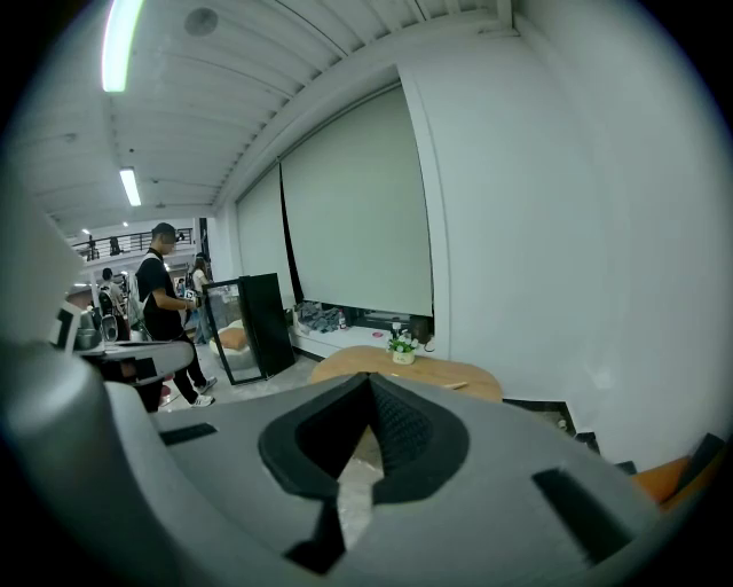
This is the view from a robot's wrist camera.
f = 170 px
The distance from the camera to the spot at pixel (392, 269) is 130 centimetres.
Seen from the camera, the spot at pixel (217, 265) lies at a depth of 347 centimetres.
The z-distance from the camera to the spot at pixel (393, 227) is 122 centimetres.
